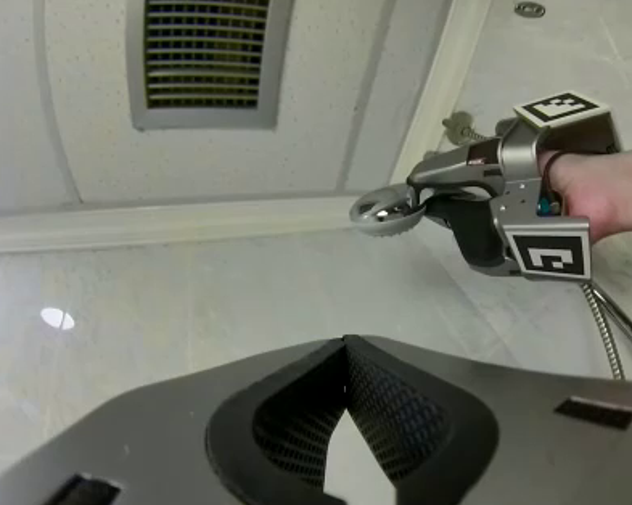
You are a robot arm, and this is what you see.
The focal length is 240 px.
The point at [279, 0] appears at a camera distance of 26 cm.
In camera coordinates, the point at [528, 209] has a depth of 12 cm.
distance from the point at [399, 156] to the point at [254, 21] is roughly 46 cm
